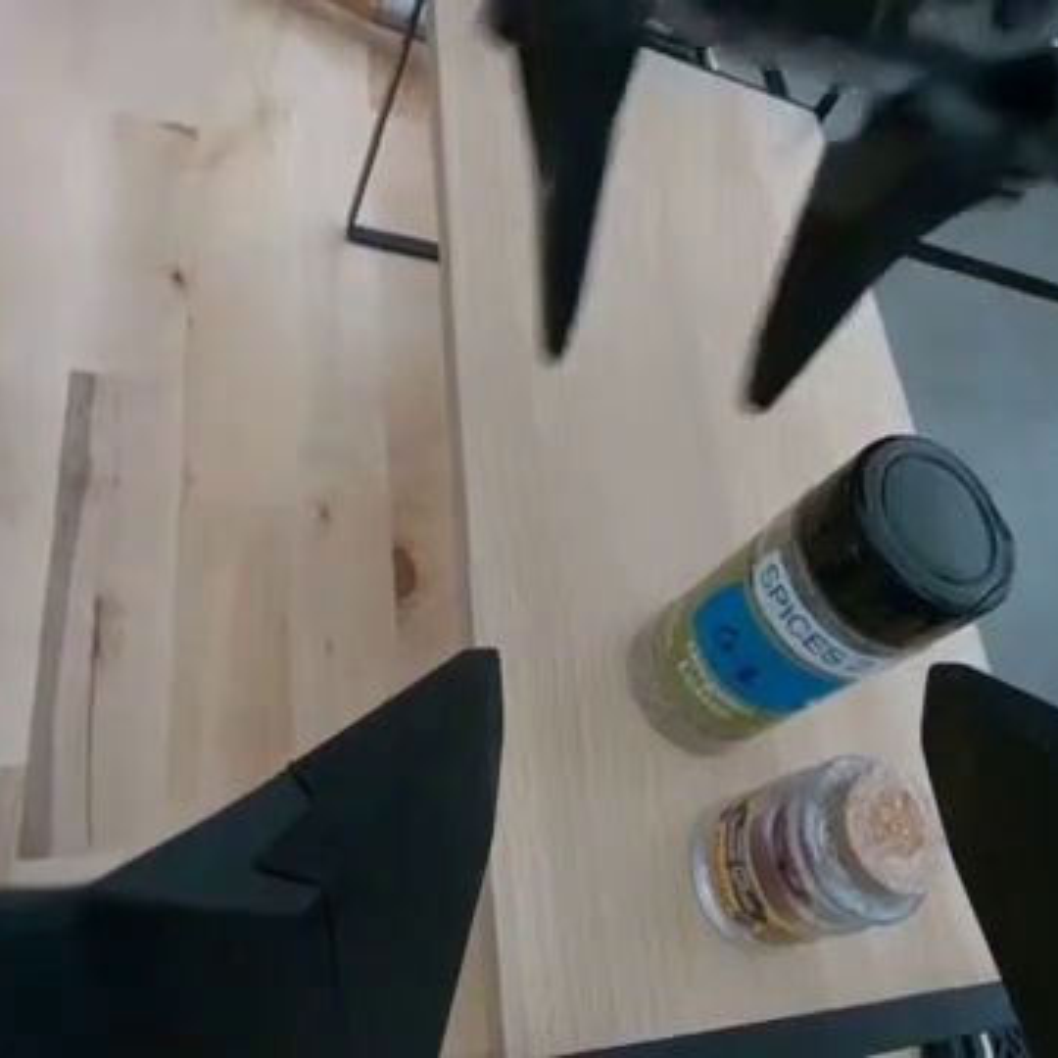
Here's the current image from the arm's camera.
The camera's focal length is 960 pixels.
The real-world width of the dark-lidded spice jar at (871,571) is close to 40 millimetres.
